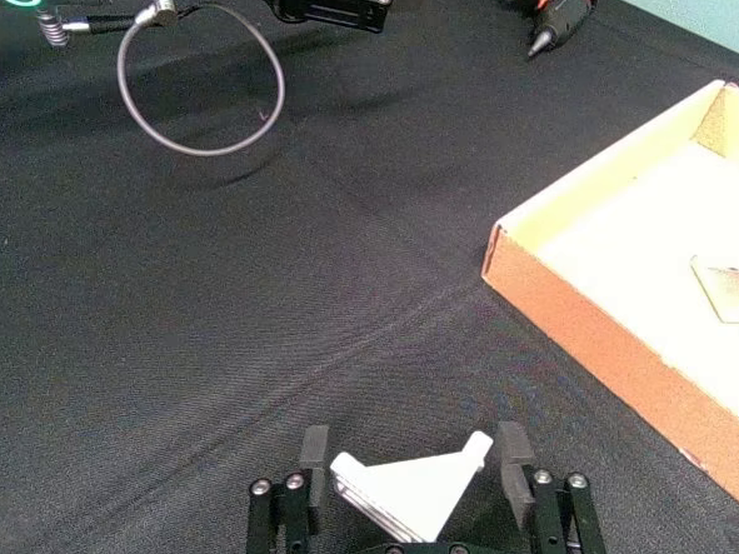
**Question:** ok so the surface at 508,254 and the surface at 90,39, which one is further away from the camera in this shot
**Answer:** the surface at 90,39

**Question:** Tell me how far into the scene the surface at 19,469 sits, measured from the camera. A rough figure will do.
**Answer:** about 19 centimeters

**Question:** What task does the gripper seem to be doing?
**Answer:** Picking up a white object

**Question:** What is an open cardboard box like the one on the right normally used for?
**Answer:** It is normally used for holding or storing items.

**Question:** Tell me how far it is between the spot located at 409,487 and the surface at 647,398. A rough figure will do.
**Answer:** about 11 centimeters

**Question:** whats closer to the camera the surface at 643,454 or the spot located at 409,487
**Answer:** the spot located at 409,487

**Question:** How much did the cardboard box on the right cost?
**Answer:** The photo doesn't show what the box cost, so I can't tell.

